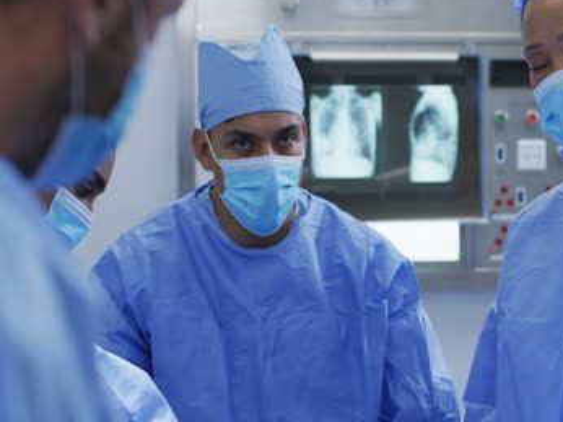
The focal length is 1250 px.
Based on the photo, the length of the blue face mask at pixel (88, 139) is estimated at 0.18 metres.
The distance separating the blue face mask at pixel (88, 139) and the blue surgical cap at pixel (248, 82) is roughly 1.01 metres.
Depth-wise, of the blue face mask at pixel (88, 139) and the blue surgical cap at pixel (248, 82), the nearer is the blue face mask.
